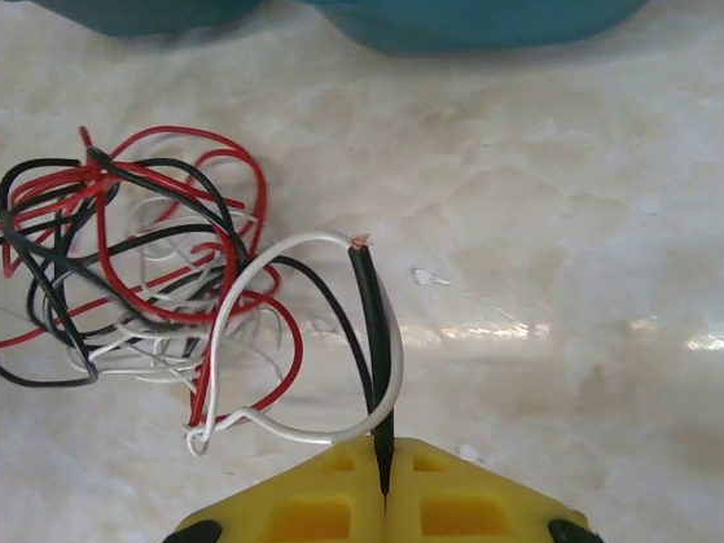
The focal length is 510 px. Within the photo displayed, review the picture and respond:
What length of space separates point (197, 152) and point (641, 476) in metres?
0.24

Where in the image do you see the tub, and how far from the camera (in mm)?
(481, 3), 156 mm

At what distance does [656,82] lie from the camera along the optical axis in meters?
0.18

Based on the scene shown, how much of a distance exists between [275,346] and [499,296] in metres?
0.10

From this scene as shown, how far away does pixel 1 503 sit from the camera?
30.1cm

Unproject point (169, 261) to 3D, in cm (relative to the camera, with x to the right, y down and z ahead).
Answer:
(-10.0, -0.5, 26.5)

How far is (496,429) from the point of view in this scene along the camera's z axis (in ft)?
0.64

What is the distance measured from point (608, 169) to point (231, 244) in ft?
0.50

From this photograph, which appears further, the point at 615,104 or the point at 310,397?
the point at 310,397

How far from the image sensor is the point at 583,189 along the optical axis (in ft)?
0.63

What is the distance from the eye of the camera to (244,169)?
0.25m

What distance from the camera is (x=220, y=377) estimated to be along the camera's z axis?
0.25 meters

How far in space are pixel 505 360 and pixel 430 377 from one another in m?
0.03

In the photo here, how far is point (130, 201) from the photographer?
283mm

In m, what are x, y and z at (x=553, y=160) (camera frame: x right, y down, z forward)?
(0.075, -0.043, 0.196)

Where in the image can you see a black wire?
[374, 333]

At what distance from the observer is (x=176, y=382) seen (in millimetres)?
258

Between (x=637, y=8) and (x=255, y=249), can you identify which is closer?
(x=637, y=8)

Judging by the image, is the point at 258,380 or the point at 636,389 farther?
the point at 258,380
